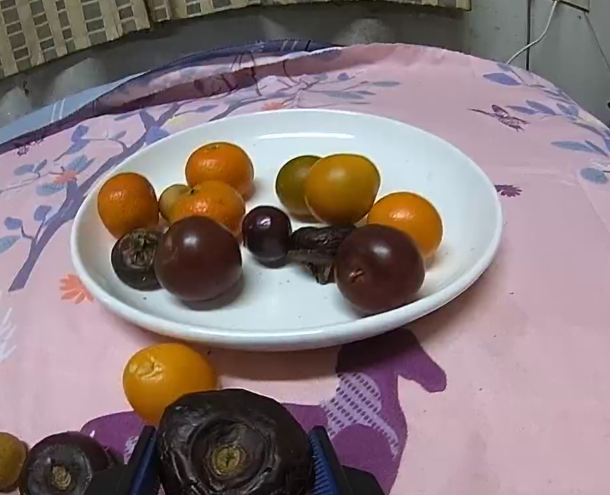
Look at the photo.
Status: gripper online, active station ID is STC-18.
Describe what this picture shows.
A gripper holds a dark round fruit near an oval white plate of orange and dark fruits on a pink patterned tablecloth, with a few more fruits lying beside the plate.
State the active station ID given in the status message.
The active station ID is STC-18.
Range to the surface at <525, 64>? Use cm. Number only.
92.6
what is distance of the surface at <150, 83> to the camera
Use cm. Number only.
49.3
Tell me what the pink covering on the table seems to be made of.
It seems to be made of fabric.
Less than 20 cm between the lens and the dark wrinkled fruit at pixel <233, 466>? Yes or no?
yes
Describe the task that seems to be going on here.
The gripper seems to be moving a dark round fruit, perhaps to or from the plate.
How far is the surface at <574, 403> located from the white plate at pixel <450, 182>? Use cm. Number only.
16.5
